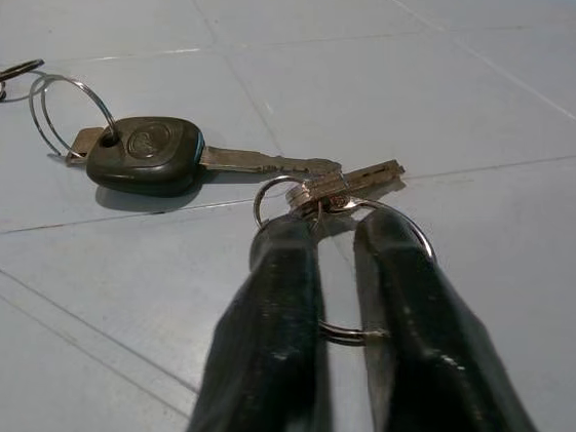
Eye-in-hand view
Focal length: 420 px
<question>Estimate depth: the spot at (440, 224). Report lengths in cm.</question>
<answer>12.8 centimeters from the camera.</answer>
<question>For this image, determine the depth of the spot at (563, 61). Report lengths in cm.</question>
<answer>The camera is 21.7 centimeters from the spot at (563, 61).</answer>
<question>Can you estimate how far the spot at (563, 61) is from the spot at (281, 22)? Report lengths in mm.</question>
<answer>158 millimeters or so.</answer>
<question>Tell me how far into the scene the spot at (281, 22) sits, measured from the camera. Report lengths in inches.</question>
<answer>I'd say 9.9 inches.</answer>
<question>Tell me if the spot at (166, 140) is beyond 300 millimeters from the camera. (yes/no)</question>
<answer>No.</answer>
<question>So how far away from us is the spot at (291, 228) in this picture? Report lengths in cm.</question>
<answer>10.6 centimeters or so.</answer>
